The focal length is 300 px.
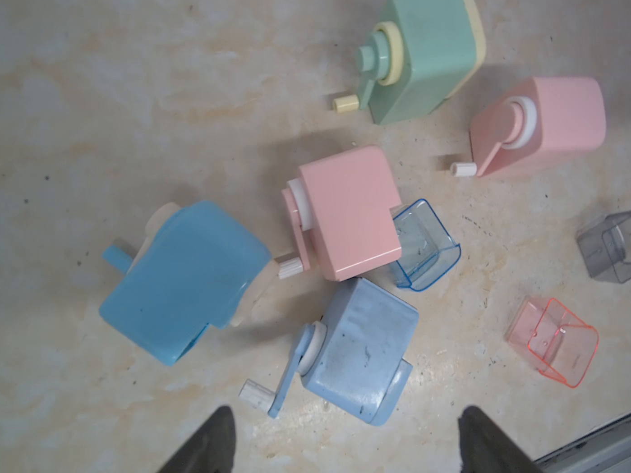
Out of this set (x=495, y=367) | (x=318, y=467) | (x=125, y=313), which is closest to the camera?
(x=125, y=313)

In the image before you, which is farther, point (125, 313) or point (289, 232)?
point (289, 232)

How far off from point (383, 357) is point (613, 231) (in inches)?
11.41

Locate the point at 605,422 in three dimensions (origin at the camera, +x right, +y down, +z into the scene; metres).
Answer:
(0.289, 0.173, 0.273)

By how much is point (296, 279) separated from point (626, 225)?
33.1 cm

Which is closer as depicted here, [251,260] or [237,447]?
[251,260]

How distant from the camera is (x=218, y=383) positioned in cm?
21.9

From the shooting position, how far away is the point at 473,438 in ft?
0.255

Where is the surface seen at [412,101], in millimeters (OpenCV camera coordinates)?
(73, -93, 221)

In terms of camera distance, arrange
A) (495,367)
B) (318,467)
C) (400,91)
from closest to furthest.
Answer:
1. (400,91)
2. (318,467)
3. (495,367)

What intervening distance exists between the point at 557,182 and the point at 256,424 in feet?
1.123

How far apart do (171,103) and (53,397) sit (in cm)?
19.8

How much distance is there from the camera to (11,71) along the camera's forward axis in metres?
0.218

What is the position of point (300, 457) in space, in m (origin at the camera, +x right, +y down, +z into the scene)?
(-0.010, 0.154, 0.224)

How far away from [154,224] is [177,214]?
1.5 cm

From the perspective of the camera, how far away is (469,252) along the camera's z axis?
26.3 cm

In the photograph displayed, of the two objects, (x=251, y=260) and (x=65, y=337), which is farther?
(x=65, y=337)

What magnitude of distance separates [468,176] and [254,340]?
213mm

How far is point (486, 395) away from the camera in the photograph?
0.831 ft

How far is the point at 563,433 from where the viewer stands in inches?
10.38

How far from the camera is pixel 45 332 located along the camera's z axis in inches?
8.13

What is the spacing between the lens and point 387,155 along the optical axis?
0.849 ft

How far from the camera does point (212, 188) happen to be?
23.1cm
